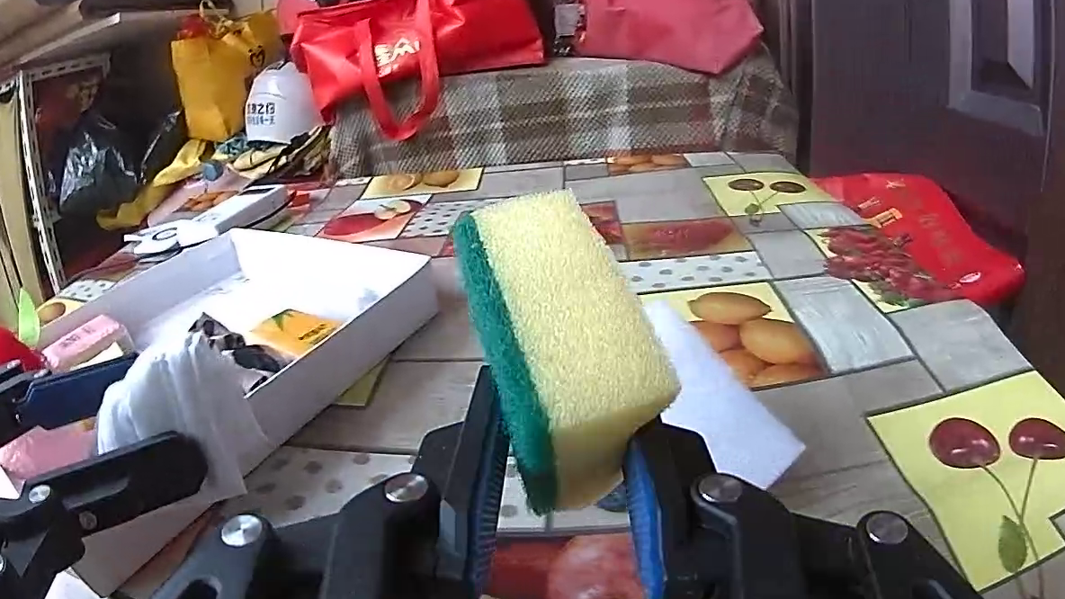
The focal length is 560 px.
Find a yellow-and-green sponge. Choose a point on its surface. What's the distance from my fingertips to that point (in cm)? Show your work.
Where the fingertips would meet: pixel (565, 393), depth ≈ 12.9 cm
Yellow-and-green sponge: pixel (560, 342), depth ≈ 9.4 cm
Ahead = object depth - fingertip depth = 9.4 - 12.9 = -3.5 cm
Right of the fingertips ≈ -0.1 cm
Down from the fingertips ≈ -1.9 cm
Straight-line distance = √(ahead² + right² + down²) = √((-3.5)² + (-0.1)² + (-1.9)²) = 4.0 cm
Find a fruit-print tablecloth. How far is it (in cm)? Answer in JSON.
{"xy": [974, 441], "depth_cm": 20.2}
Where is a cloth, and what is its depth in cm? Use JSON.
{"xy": [183, 396], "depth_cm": 11.5}
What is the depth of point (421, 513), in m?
0.074
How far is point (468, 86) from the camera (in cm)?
81.2
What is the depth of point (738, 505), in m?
0.074
